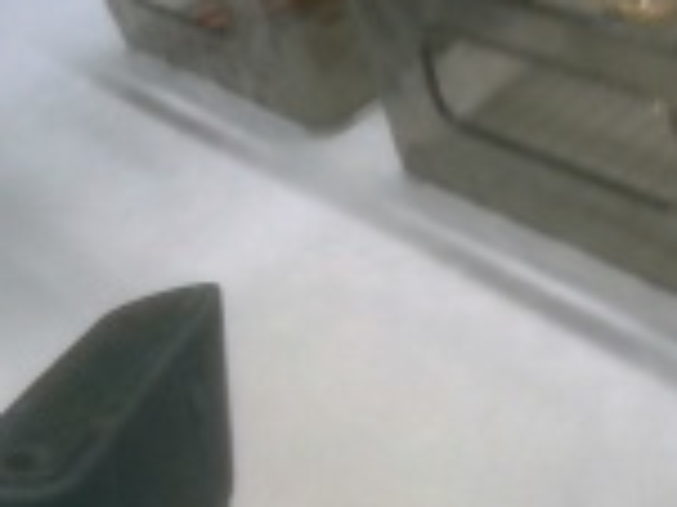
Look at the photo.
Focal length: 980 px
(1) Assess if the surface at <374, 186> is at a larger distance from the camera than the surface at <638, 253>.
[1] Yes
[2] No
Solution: [1]
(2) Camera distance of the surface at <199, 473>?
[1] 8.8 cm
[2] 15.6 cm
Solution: [1]
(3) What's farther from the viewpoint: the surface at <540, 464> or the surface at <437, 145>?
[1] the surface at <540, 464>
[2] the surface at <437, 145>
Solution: [2]
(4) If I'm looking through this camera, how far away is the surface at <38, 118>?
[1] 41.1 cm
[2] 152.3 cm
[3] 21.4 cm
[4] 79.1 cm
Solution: [1]
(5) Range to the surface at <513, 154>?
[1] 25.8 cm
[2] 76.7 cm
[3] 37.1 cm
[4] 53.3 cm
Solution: [1]
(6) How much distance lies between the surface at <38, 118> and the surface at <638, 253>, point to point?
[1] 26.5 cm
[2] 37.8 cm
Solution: [1]
